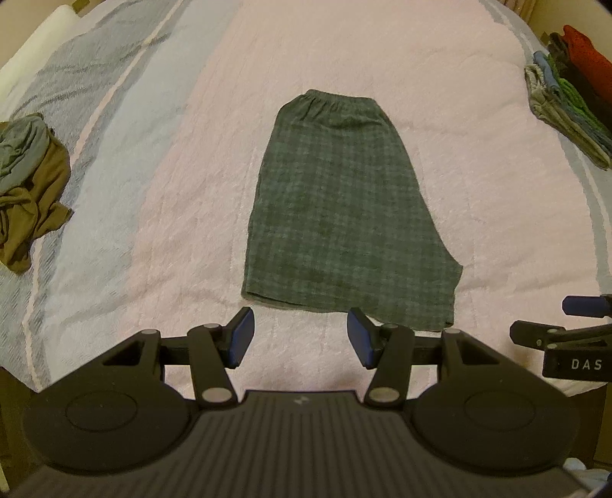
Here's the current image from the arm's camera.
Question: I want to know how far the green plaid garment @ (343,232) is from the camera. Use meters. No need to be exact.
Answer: Its depth is about 0.37 meters.

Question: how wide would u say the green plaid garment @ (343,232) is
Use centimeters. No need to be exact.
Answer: Probably around 25 centimeters.

